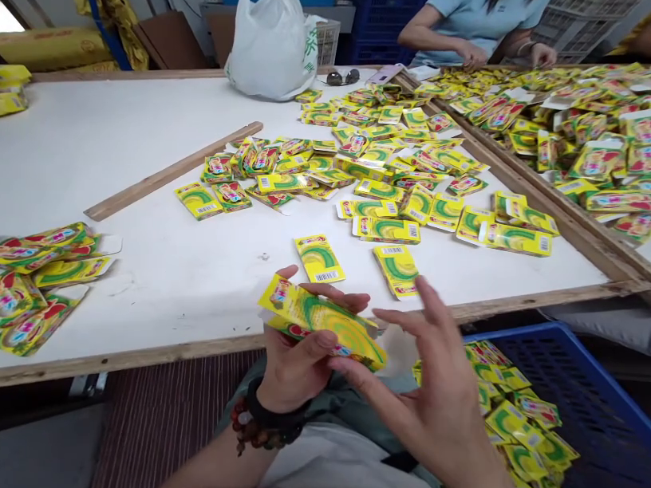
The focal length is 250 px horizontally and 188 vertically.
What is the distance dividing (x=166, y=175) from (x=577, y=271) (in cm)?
81.8

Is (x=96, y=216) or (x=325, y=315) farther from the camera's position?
(x=96, y=216)

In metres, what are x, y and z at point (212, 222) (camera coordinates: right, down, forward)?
(-0.215, -0.053, 0.447)

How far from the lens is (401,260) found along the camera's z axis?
0.432m

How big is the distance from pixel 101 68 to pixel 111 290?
6.132ft

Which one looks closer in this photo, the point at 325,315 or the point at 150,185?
the point at 325,315

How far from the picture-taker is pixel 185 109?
0.710 metres

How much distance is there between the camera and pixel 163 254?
404mm

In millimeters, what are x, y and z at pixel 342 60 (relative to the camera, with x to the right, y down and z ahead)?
(145, -2116, 2104)

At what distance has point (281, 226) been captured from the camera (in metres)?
0.462

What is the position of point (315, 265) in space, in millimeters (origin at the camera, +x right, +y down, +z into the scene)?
(-19, 45, 404)

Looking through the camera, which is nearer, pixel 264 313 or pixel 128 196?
pixel 264 313

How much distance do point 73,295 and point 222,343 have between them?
0.810 feet

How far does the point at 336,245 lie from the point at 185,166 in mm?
403

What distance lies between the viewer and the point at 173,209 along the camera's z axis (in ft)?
1.490

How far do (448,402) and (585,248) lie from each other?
1.837 feet

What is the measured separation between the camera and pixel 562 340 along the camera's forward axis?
72.9 cm

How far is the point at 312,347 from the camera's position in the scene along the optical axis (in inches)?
6.86

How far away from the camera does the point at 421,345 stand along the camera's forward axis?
17.7cm

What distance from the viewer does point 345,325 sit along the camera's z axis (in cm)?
19.9

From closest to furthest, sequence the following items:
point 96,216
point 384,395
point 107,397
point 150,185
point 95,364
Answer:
point 384,395 → point 95,364 → point 96,216 → point 150,185 → point 107,397

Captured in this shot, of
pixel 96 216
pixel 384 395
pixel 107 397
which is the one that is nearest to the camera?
pixel 384 395

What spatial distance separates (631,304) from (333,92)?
1074mm
